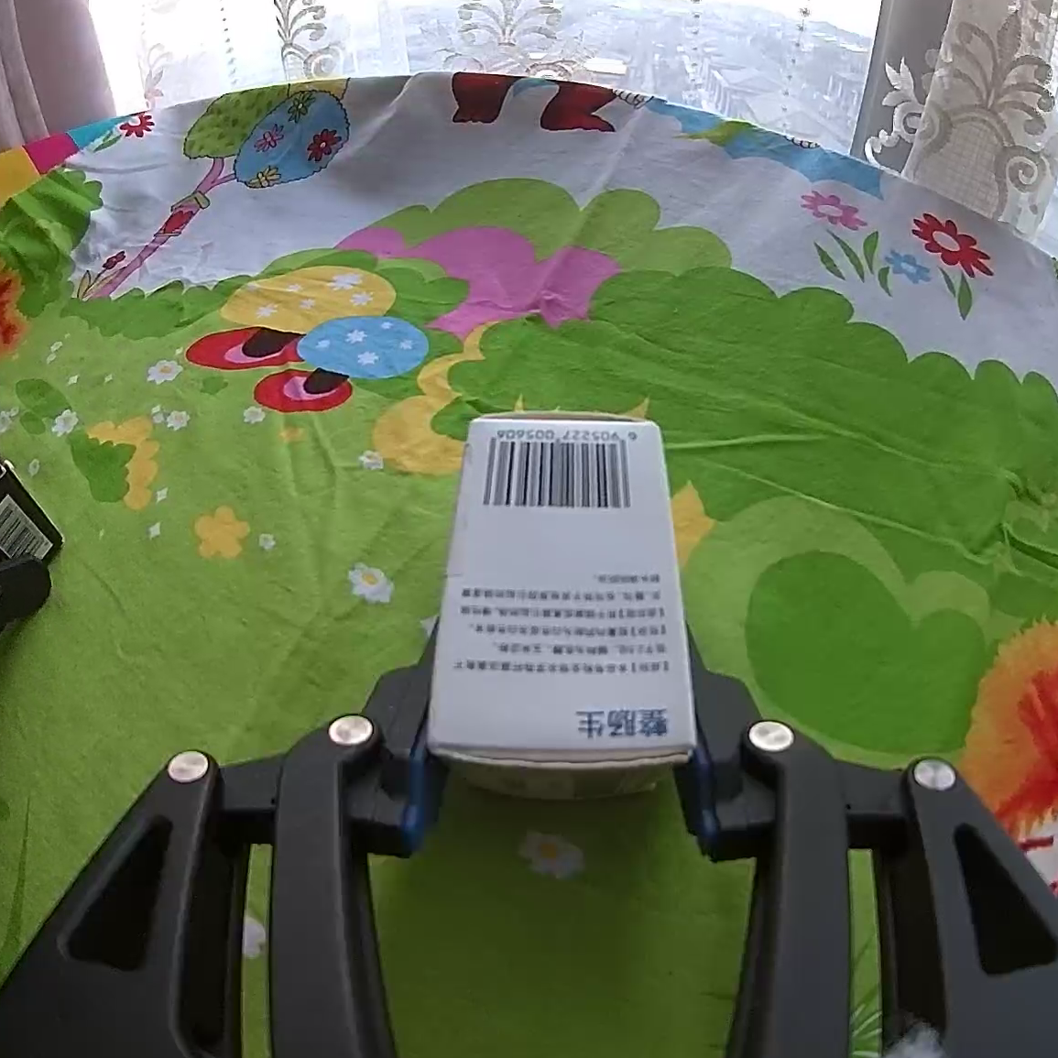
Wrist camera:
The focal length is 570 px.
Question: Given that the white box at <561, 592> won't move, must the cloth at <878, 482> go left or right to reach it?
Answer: Left.

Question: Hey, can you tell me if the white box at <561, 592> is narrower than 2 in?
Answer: Yes.

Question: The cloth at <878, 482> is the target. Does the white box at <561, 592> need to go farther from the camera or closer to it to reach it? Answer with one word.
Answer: Farther.

